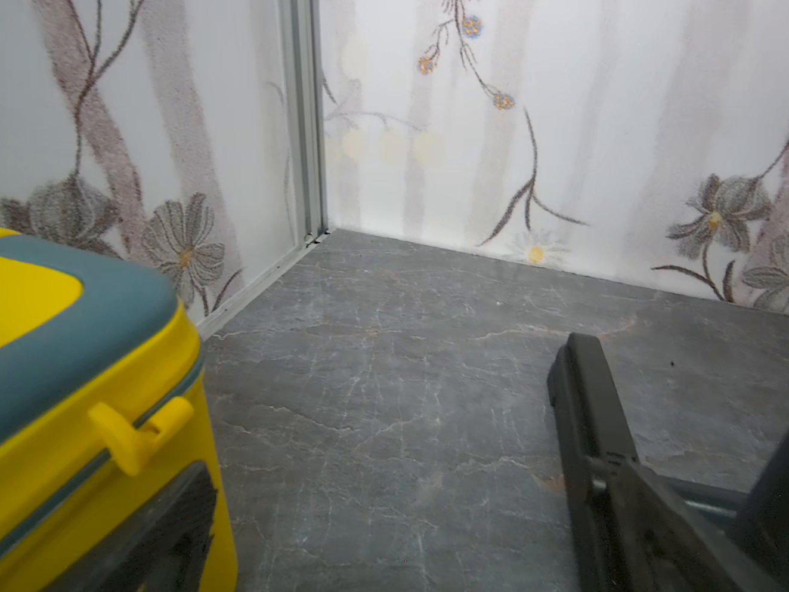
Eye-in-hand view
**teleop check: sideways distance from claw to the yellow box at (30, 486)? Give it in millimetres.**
Left: 79 millimetres

